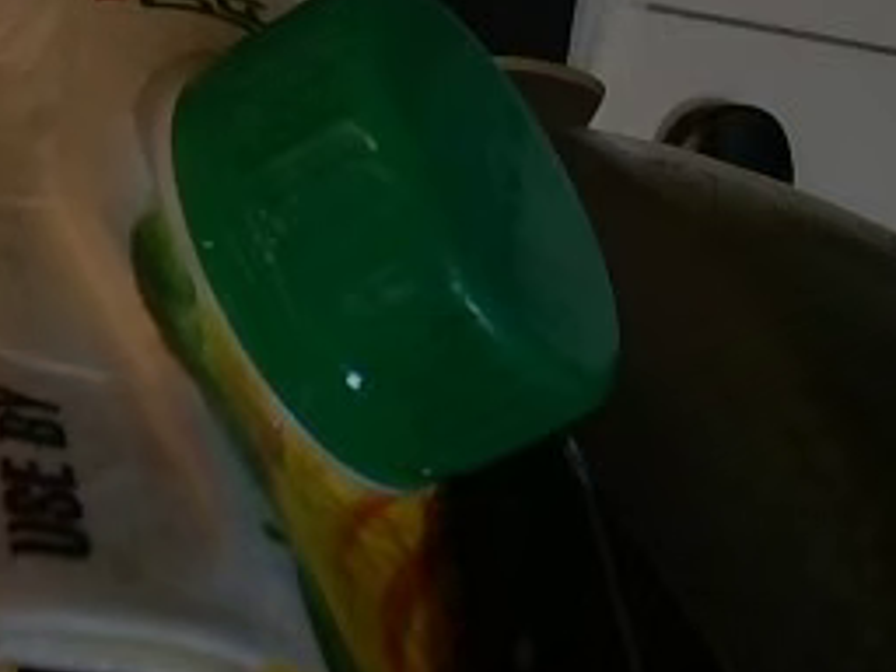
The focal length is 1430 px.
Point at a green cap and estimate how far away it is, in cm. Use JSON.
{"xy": [376, 201], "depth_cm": 6.8}
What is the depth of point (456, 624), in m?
0.07
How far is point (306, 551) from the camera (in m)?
0.07
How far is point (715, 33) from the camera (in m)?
0.59
